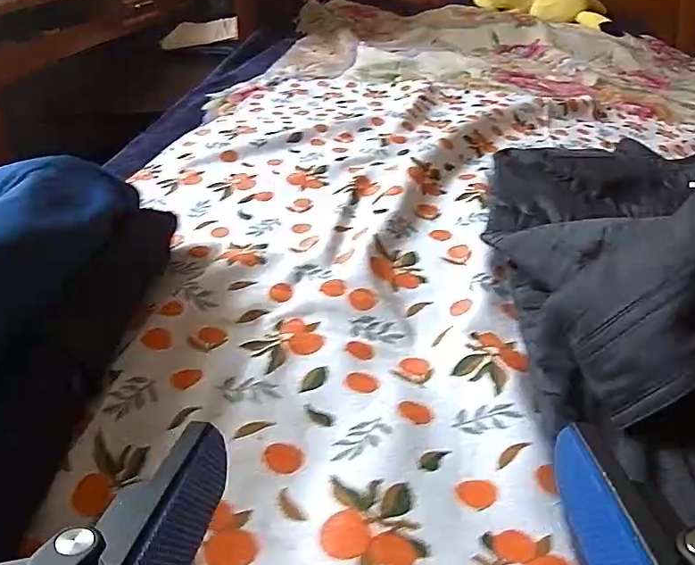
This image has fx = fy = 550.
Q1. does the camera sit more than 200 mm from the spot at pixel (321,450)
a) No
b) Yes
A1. b) Yes

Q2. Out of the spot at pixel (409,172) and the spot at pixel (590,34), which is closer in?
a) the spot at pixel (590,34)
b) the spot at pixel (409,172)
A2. b) the spot at pixel (409,172)

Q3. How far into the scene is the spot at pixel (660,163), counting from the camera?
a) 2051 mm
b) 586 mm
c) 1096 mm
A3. b) 586 mm

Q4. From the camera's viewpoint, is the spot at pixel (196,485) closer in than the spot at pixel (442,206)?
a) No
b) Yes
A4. b) Yes

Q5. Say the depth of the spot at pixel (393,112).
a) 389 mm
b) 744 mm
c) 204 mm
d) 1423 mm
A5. b) 744 mm

